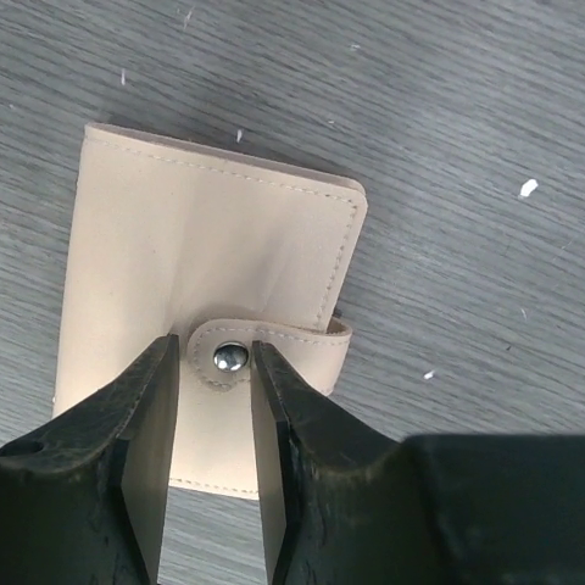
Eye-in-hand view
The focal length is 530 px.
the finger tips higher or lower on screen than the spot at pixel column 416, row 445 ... higher
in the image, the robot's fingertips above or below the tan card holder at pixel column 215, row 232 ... below
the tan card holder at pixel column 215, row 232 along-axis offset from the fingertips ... 1.9 centimetres
